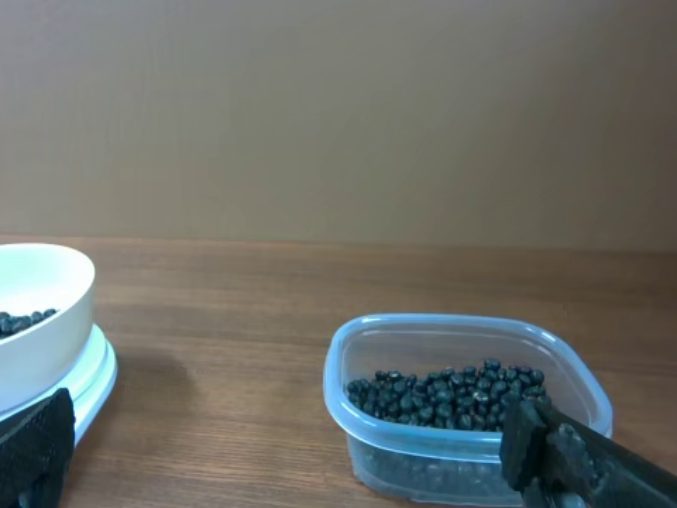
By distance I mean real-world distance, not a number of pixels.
**What is the direct line distance between the spot at pixel x=368, y=463 and the spot at pixel x=160, y=421? Reply in plain English.**
~0.162 m

**Which of the spot at pixel x=28, y=229 and the spot at pixel x=368, y=463 is at the front, depth-wise? Reply in plain English.**
The spot at pixel x=368, y=463 is closest.

**nearer the camera? the spot at pixel x=450, y=79 or the spot at pixel x=113, y=456
Reply in plain English.**
Looks like the spot at pixel x=113, y=456.

